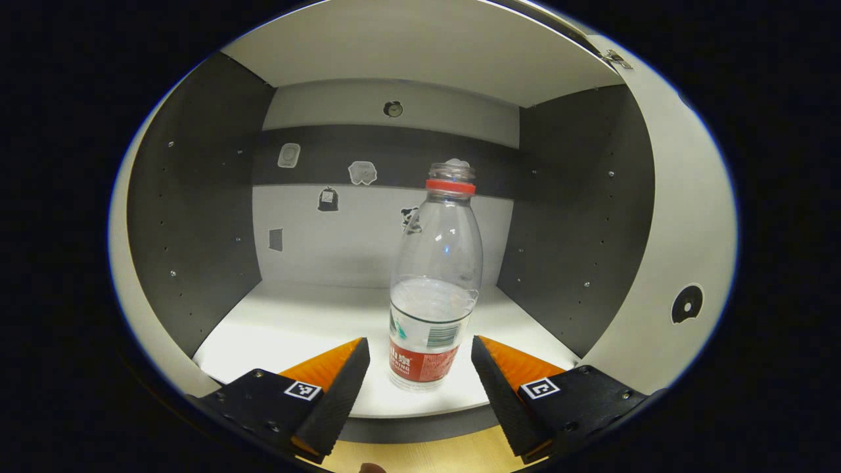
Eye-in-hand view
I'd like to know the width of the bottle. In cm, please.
5.9 centimetres

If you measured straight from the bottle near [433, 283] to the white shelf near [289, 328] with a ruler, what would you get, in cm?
23.8 centimetres

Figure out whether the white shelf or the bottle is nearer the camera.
the bottle

